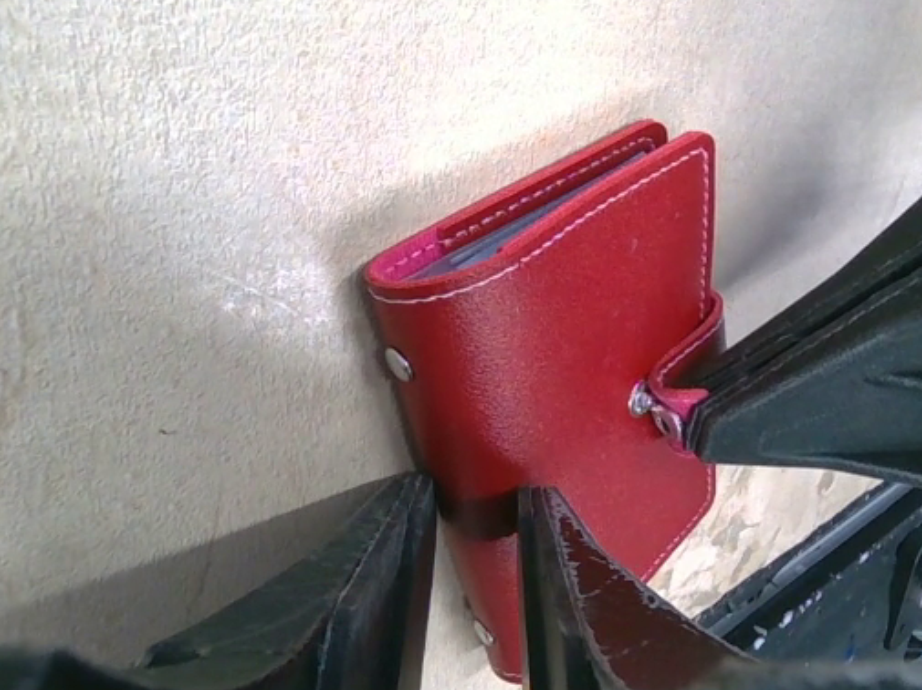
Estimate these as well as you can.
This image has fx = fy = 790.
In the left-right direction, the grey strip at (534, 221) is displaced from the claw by 1.1 centimetres to the right.
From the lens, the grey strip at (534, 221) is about 14.1 centimetres away.
